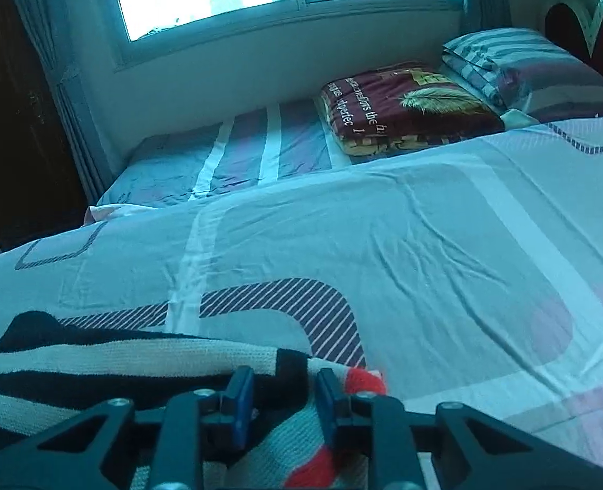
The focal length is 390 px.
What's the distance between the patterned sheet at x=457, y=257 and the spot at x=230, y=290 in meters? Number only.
0.146

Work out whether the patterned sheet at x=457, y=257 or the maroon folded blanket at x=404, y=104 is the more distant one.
maroon folded blanket

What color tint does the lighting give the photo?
The photo has a cool, bluish-teal tint.

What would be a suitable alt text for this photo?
A gripper's view of a striped knitted item on a patterned bedspread, with folded bedding by a window.

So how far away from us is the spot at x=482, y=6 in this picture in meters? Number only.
1.391

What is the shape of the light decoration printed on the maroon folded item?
It is shaped like a feather.

